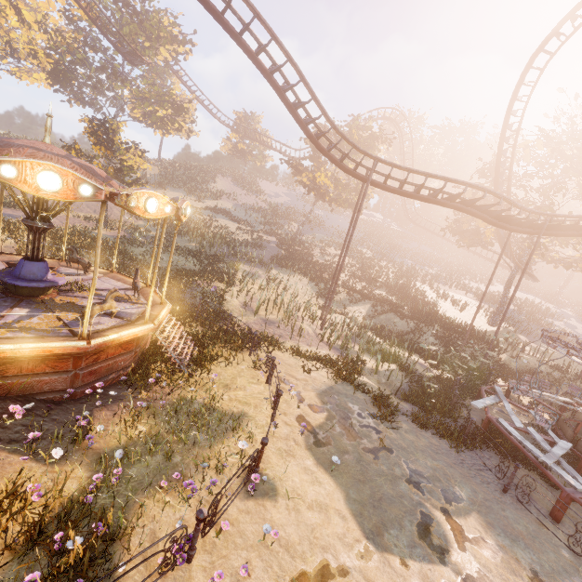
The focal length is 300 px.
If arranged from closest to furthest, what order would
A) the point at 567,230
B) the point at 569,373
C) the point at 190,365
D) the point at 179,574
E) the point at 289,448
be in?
the point at 179,574 → the point at 289,448 → the point at 190,365 → the point at 567,230 → the point at 569,373

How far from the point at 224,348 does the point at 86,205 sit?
913 inches

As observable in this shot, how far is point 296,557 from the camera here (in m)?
5.13

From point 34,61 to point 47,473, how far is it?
49.8 metres

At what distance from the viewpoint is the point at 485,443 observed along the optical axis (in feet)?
34.6

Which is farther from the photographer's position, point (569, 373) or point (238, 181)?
point (238, 181)

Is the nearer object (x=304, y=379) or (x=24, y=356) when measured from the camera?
(x=24, y=356)

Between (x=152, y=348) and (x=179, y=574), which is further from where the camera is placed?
(x=152, y=348)

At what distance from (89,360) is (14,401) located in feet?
5.17

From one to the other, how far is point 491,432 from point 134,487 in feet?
40.7

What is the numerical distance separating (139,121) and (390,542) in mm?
41236

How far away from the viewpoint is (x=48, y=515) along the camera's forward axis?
472 centimetres

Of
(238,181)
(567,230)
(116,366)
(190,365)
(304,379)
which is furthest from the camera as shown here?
(238,181)

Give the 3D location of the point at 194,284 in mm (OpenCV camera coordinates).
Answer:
(-5718, -419, 17686)

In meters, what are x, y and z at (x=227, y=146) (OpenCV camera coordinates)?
(-11.25, -25.57, 52.43)

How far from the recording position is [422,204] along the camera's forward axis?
203 ft

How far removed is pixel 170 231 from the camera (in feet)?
85.0

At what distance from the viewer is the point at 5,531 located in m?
4.33

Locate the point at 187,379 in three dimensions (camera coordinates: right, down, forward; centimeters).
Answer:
(-331, 283, 952)

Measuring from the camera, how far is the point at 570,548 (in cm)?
712

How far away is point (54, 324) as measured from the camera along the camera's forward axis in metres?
7.67

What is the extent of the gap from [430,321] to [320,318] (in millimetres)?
11243

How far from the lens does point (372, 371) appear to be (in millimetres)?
14368
